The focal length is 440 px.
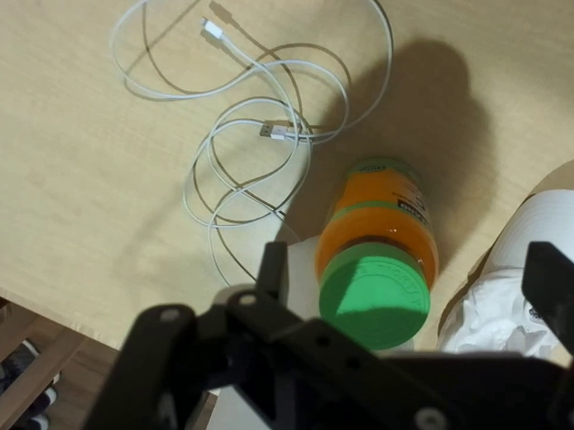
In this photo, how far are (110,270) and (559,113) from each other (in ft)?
1.682

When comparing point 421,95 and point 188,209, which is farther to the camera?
point 188,209

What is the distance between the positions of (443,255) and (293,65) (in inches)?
9.65

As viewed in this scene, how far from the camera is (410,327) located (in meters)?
0.271

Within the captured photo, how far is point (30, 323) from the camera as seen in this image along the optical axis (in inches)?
30.59

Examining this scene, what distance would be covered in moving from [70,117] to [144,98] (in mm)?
89

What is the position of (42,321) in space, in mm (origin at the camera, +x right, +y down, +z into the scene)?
(-420, 185, 800)

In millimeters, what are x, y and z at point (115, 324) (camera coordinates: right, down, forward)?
(-218, 141, 584)

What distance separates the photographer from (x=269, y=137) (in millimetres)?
427

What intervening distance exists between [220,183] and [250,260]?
94 mm

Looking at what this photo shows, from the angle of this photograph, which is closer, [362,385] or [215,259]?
[362,385]

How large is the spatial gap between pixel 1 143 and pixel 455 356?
555mm

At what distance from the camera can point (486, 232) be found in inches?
16.94

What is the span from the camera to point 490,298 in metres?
0.414

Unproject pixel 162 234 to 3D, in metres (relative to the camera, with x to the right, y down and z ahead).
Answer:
(-0.140, 0.022, 0.514)

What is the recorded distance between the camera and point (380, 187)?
1.110ft

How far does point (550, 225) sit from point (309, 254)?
0.754ft

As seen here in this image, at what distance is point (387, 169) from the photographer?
385 millimetres

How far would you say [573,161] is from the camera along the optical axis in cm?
38.5

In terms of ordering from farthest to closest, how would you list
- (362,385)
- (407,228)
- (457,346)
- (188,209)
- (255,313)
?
1. (188,209)
2. (457,346)
3. (407,228)
4. (255,313)
5. (362,385)

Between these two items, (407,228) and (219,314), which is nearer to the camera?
(219,314)

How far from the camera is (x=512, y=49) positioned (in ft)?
1.188

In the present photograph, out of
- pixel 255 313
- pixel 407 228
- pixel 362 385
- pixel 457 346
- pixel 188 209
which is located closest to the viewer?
pixel 362 385
